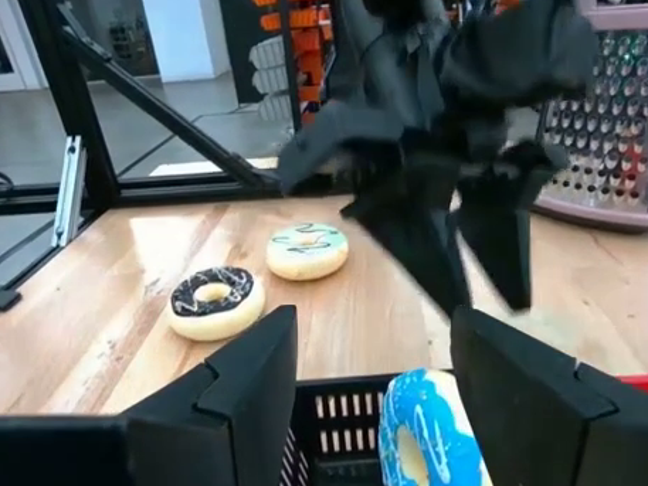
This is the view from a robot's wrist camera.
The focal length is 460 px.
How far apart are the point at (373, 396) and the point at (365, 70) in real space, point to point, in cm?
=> 18.0 centimeters.
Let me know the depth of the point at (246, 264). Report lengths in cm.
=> 48.8 centimeters.
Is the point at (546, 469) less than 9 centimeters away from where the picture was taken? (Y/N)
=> Y.
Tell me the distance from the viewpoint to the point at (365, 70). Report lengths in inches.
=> 9.7 inches.
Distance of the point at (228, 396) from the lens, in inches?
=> 2.5 inches.
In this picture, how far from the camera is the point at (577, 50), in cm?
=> 20.1 centimeters.
